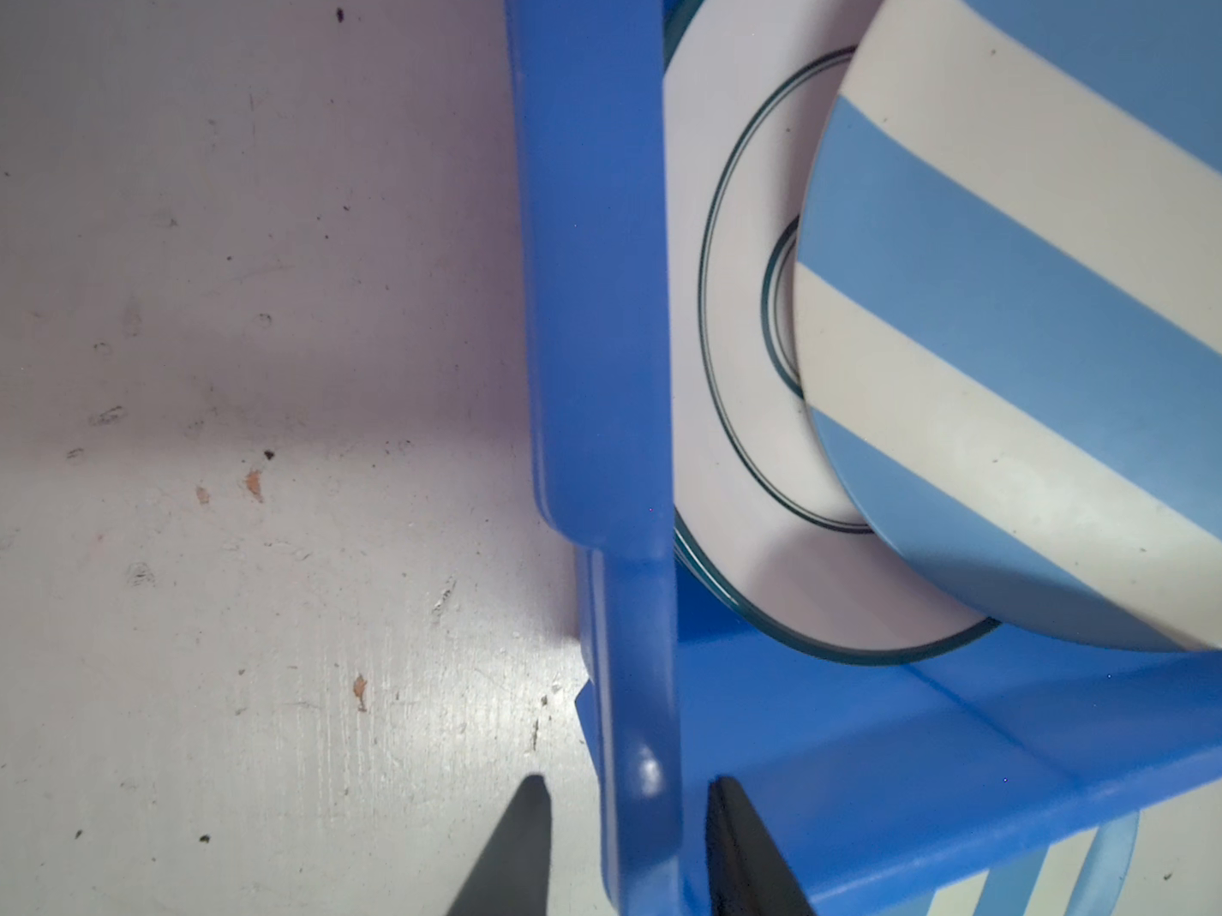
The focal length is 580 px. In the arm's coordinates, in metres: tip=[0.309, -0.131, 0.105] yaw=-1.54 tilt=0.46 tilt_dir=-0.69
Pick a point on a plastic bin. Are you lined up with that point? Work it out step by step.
Plastic bin: pixel (913, 771)
Going straight down, the gripper lands at: (624, 819)
Offset right in the image ≈ 0.077 m
Offset up in the image ≈ -0.017 m, ignoring height (the point only appears above the landing spot because of the viewpoint)
Image right, in the arm's axes = (cos(yaw), sin(yaw)) = (cos(-1.54), sin(-1.54)) = (0.031, -1.000)
Image up, in the arm's axes = (-sin(yaw), cos(yaw)) = (1.000, 0.031)
Move = offset right * image right + offset up * image up = 0.077 * (0.031, -1.000) + (-0.017) * (1.000, 0.031) = (-0.015, -0.078) m
New position = tip + move = (0.309, -0.131) + (-0.015, -0.078) = (0.294, -0.209) m
Length of the move = sqrt((-0.015)^2 + (-0.078)^2) = 0.079 m
Lined up (within 0.02 m)? 0.079 >= 0.02, so no
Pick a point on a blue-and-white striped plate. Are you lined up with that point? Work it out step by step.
Blue-and-white striped plate: pixel (1124, 250)
Going straight down, the gripper lands at: (624, 819)
Offset right in the image ≈ 0.137 m
Offset up in the image ≈ 0.098 m
Image right, in the arm's axes = (cos(yaw), sin(yaw)) = (cos(-1.54), sin(-1.54)) = (0.031, -1.000)
Image up, in the arm's axes = (-sin(yaw), cos(yaw)) = (1.000, 0.031)
Move = offset right * image right + offset up * image up = 0.137 * (0.031, -1.000) + 0.098 * (1.000, 0.031) = (0.102, -0.134) m
New position = tip + move = (0.309, -0.131) + (0.102, -0.134) = (0.411, -0.265) m
Length of the move = sqrt(0.102^2 + (-0.134)^2) = 0.168 m
Lined up (within 0.02 m)? 0.168 >= 0.02, so no
